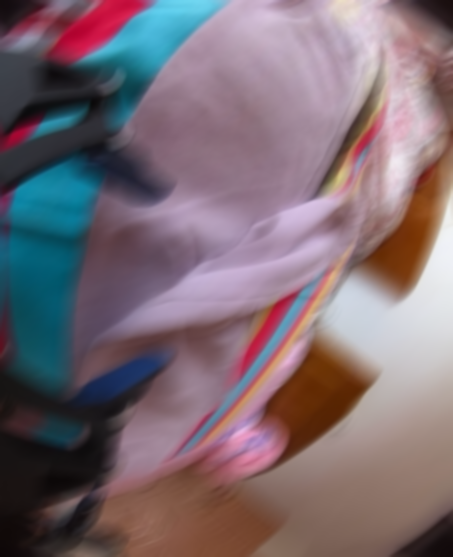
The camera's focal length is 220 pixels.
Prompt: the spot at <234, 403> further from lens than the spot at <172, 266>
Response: Yep

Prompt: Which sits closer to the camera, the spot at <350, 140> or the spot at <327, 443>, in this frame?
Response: The spot at <350, 140>

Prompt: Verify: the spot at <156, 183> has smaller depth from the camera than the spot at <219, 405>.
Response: Yep

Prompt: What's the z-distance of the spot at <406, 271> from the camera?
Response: 42.2 in

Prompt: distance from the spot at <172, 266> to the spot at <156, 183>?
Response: 3.1 in

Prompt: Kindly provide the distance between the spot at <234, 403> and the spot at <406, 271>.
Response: 53.3 in

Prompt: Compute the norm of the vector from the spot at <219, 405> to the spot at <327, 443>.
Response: 70.4 in

